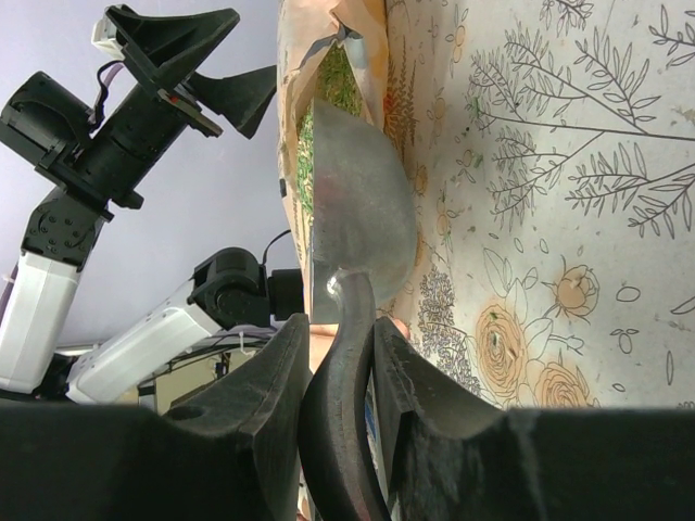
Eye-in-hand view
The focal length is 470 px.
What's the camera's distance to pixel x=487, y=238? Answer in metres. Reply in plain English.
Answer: Pixel x=487, y=238 sits about 0.206m away.
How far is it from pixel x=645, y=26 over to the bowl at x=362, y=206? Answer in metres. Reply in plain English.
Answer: roughly 0.096m
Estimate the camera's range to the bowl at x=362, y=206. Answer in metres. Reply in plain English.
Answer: I'd say 0.169m.
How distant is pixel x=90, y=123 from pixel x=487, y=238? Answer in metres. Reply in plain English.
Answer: The distance is about 0.389m.
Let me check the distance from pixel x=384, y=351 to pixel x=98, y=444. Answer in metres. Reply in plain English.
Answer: I'd say 0.082m.
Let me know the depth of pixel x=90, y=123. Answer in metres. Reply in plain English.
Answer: 0.428m.
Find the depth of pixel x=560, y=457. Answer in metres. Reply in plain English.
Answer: Looks like 0.031m.
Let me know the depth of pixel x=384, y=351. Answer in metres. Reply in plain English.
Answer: Looks like 0.109m.
